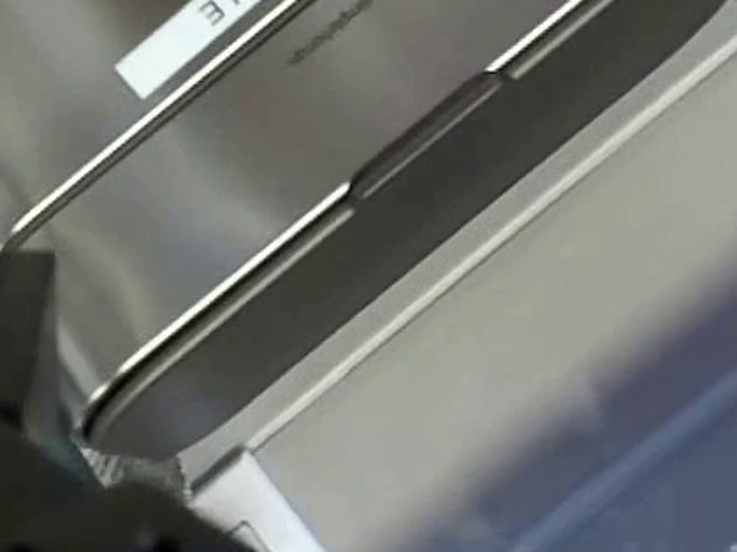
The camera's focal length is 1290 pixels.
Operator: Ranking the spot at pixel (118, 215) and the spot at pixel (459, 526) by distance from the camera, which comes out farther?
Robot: The spot at pixel (459, 526).
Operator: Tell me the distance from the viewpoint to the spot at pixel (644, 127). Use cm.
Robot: Approximately 58.1 cm.
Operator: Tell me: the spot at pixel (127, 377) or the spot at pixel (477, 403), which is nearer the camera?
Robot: The spot at pixel (127, 377).
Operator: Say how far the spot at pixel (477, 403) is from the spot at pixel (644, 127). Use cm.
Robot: Approximately 14.0 cm.
